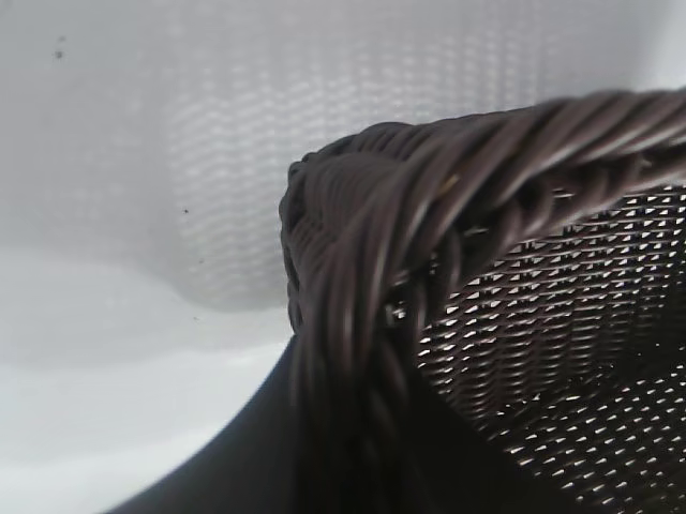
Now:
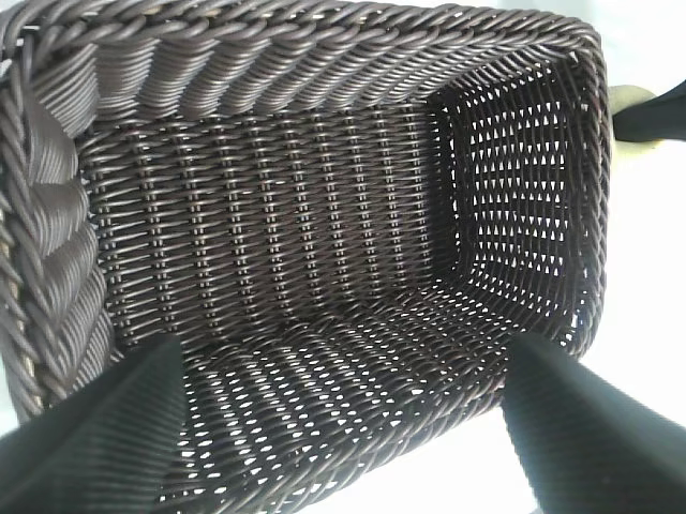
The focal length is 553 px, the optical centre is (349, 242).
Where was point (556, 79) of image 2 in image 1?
out of view
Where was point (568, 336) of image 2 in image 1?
out of view
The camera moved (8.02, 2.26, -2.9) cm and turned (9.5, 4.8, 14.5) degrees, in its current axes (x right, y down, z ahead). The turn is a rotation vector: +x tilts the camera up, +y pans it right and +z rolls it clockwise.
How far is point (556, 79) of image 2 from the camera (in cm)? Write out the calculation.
Match in image 1: out of view, so can't triangulate
Depth ≈ 30.0 cm
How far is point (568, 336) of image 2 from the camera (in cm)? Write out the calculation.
Match in image 1: out of view, so can't triangulate
Depth ≈ 32.0 cm
